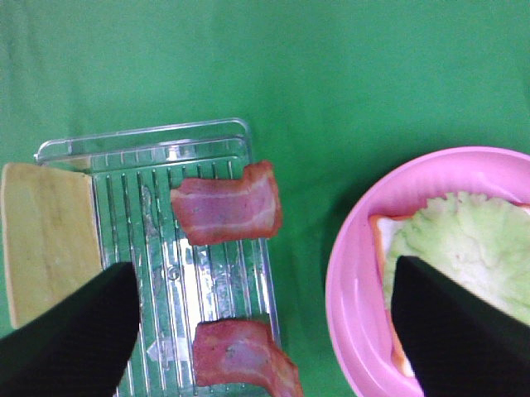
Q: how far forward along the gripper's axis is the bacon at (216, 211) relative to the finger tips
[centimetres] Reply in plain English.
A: Ignoring sideways offset, the bacon at (216, 211) is ahead of the fingertips along the gripper's axis by 17 cm.
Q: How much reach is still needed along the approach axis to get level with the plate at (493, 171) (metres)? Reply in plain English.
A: Looking down the gripper's axis, the fingertips are behind the plate at (493, 171) by 0.17 m.
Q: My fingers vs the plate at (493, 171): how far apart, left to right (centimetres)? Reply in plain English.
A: Centering the tool tip on the plate at (493, 171) calls for a sideways translation of 17 cm right.
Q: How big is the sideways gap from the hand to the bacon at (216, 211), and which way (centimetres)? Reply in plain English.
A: The lateral move that lines the hand up with the bacon at (216, 211) is 3 cm left.
